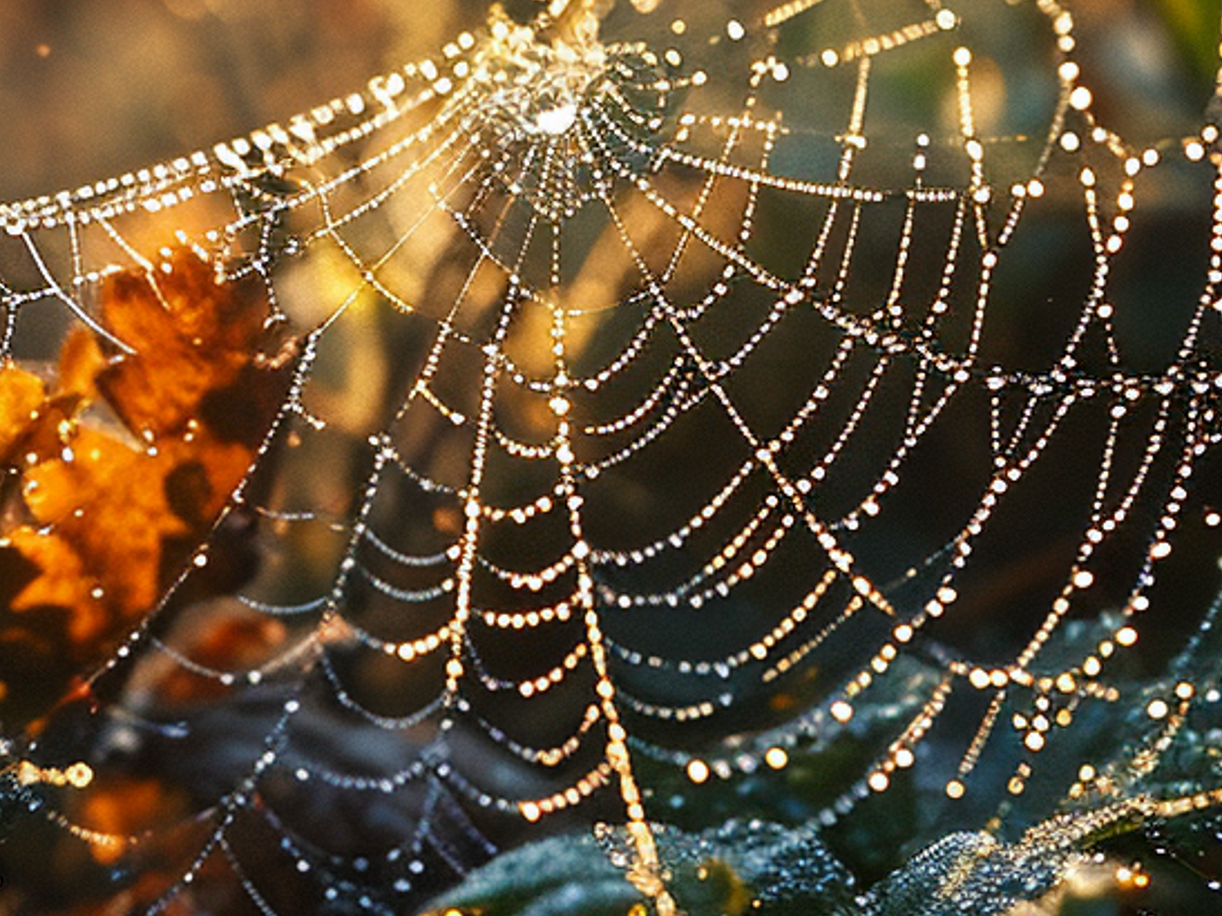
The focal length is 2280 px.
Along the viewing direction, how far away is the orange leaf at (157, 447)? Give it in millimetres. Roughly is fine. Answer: 250 mm
